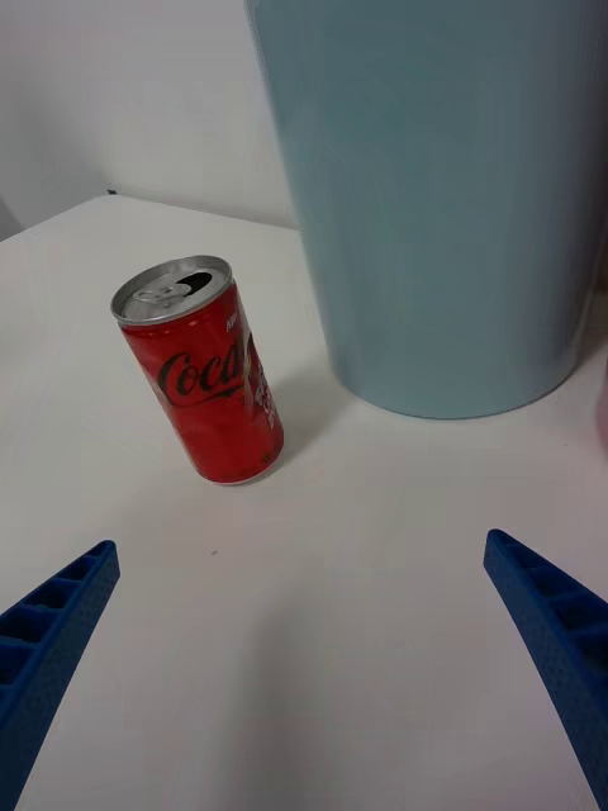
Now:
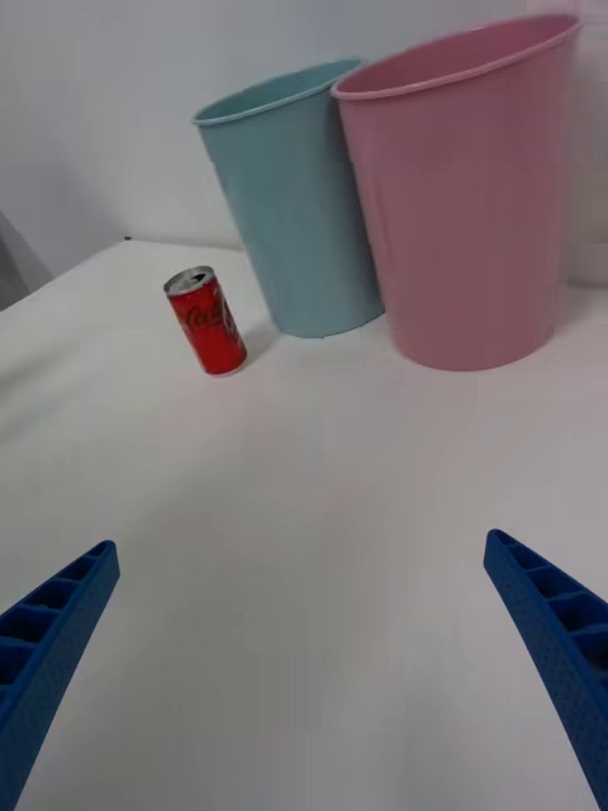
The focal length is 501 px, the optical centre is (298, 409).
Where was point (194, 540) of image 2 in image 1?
out of view
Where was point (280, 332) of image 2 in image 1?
[349, 397]
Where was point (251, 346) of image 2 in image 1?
[291, 418]
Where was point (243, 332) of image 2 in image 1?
[276, 382]
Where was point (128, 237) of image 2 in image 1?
[112, 191]
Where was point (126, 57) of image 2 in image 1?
out of view
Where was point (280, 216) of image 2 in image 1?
[414, 151]
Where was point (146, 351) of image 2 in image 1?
[99, 393]
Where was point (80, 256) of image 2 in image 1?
[57, 213]
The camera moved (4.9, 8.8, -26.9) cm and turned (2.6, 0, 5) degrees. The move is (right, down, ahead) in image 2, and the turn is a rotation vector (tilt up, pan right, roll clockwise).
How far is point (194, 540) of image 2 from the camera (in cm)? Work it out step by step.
In image 1: out of view, so can't triangulate
Depth by eye ≈ 36.7 cm
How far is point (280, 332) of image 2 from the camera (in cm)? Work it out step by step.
In image 1: (349, 397)
Lens distortion: small
Corrected for the turn = (349, 397) rotated by (-2.6, 0, -5) degrees = (349, 415)
Parallax in y = 415 - 332 = 83 px
Pixels from centre = 415 - 409 = 6 px
Depth = (focal length · move down - pixels from centre · move ahead) / parallax = (501 · 8.8 - 6 · (-26.9)) / 83 = (4408.8 - (-161.4)) / 83 = 4570.2 / 83 = 55.1 cm
